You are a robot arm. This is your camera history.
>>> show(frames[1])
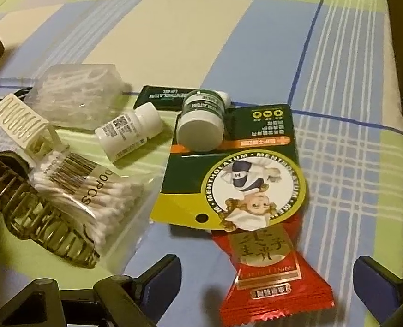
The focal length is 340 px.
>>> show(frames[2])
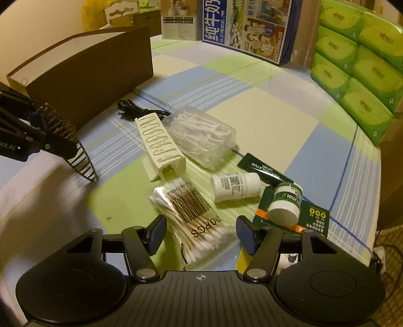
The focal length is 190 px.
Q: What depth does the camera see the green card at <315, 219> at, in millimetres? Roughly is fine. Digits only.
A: 181
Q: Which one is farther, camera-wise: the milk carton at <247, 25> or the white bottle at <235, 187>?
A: milk carton
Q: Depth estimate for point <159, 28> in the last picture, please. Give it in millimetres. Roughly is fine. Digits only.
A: 1074
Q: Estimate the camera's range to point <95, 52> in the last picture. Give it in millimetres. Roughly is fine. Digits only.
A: 208
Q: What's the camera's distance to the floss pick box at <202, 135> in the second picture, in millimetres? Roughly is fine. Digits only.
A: 223
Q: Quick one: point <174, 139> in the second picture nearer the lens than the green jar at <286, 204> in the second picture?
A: no
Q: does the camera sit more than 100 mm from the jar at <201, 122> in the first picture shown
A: yes
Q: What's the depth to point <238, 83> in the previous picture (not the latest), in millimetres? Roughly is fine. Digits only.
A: 286
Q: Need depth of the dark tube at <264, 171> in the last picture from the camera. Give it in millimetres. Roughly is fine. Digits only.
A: 210
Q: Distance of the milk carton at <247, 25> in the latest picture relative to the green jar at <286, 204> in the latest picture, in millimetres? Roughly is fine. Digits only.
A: 496
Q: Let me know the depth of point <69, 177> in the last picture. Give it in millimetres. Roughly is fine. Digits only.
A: 203
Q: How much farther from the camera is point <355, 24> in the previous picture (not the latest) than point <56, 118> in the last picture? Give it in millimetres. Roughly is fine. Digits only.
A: 181
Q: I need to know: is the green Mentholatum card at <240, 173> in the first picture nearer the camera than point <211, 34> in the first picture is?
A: yes
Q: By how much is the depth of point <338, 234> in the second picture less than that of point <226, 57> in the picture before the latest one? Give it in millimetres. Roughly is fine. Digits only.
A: 140
